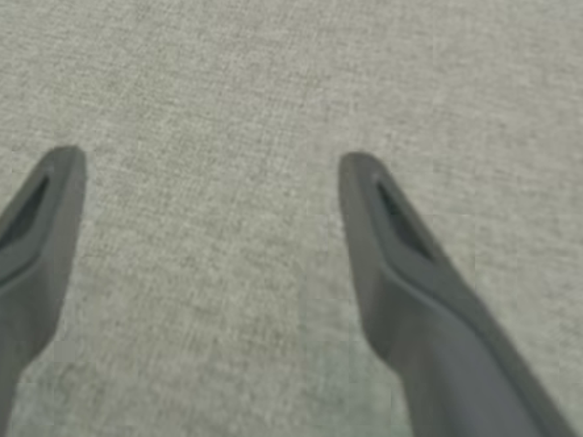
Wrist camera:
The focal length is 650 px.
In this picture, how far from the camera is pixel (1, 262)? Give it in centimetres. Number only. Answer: 8.0
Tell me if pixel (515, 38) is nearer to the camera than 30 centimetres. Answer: yes
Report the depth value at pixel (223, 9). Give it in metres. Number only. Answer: 0.189
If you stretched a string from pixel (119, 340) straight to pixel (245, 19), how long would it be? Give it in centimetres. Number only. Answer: 10.9
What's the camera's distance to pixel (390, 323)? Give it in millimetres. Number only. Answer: 85
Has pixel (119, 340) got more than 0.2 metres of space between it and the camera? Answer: no
